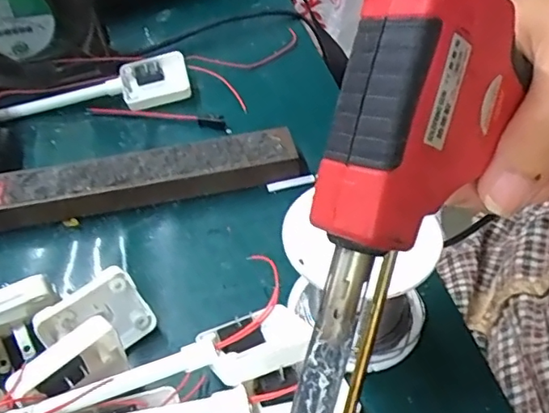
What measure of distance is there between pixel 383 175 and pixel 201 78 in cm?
28.7

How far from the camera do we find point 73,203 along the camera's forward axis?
0.330 m

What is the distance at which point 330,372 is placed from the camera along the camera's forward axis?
17.2 cm

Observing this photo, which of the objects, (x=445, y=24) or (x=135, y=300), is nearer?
(x=445, y=24)

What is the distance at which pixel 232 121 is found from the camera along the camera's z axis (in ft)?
1.283

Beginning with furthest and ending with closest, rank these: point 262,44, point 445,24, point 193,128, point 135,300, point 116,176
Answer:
1. point 262,44
2. point 193,128
3. point 116,176
4. point 135,300
5. point 445,24

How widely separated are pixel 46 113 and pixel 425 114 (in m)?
0.324

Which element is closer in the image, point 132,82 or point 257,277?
point 257,277

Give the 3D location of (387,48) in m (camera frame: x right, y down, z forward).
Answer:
(0.032, -0.044, 0.160)

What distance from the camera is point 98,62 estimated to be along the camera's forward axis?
0.422 m

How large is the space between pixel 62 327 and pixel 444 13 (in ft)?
0.701

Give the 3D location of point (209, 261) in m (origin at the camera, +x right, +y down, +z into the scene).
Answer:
(-0.036, 0.031, 0.315)

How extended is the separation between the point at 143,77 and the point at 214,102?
0.057m

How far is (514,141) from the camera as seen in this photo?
188 millimetres

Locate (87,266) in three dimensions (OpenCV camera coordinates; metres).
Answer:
(-0.105, 0.034, 0.318)

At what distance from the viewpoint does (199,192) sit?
0.342 meters

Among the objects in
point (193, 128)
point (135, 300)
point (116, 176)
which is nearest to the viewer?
point (135, 300)

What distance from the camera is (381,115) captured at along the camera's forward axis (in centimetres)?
15.9

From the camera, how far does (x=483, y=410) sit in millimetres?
251

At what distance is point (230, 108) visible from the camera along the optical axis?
398mm

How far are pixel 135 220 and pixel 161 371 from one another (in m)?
0.120

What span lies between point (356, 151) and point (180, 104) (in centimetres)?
26.4

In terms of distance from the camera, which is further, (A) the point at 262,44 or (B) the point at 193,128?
(A) the point at 262,44
